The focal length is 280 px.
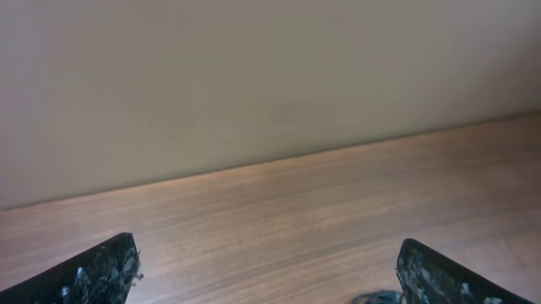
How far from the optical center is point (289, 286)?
46.4cm

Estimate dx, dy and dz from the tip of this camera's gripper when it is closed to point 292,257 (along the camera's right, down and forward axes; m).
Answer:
(0.039, 0.156, 0.400)

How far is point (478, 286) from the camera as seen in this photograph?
0.062 metres

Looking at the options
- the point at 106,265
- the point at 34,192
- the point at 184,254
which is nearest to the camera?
the point at 106,265

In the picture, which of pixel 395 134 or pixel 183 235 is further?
pixel 395 134

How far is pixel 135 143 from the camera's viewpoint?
1.635 feet

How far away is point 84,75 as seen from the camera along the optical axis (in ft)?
1.245

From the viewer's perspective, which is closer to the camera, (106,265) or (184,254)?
(106,265)

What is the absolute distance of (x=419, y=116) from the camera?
673 mm

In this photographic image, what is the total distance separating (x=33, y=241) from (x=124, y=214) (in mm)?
157

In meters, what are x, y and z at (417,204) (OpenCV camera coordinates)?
(0.309, 0.110, 0.576)

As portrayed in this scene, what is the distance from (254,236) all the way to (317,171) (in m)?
0.205

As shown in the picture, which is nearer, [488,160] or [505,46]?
[505,46]

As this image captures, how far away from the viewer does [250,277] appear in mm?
471

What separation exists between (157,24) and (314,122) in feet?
1.145

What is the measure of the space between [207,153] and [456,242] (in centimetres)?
52.2

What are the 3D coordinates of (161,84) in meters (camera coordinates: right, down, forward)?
(-0.169, -0.105, 0.423)

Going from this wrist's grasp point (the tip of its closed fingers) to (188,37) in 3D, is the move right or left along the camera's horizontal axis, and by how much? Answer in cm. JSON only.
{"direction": "left", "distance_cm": 11.4}

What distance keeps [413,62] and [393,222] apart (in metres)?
0.317

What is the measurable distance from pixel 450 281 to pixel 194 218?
51.4cm

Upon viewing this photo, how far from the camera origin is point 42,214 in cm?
52.8

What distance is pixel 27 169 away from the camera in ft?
1.564

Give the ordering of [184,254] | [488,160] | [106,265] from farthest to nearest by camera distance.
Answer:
[488,160] > [184,254] > [106,265]

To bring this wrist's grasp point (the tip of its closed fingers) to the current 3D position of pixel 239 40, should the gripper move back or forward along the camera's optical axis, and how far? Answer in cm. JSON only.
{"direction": "forward", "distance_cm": 30.5}

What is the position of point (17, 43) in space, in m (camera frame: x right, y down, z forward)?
(-0.307, -0.132, 0.329)

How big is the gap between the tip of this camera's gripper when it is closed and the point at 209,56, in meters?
0.369

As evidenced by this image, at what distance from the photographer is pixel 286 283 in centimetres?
46.7
